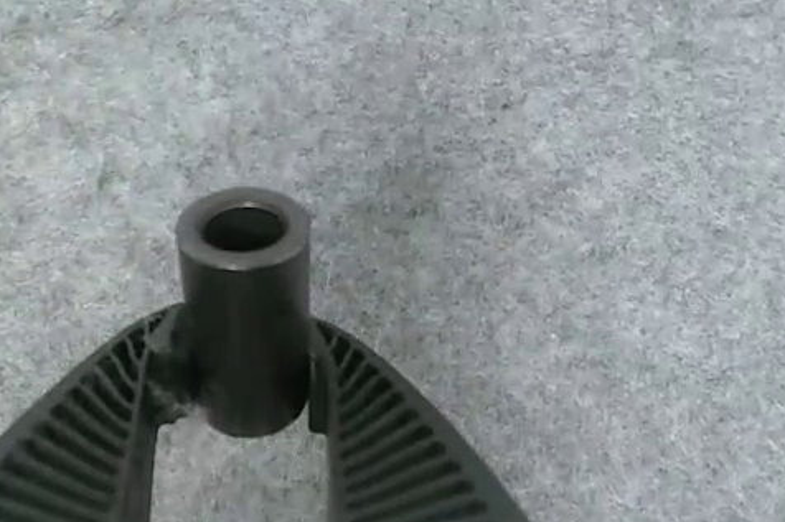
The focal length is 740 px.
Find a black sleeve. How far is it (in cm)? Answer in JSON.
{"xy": [246, 308], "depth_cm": 11.1}
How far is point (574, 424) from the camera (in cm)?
23.2
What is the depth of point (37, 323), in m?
0.245
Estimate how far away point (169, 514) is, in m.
0.222
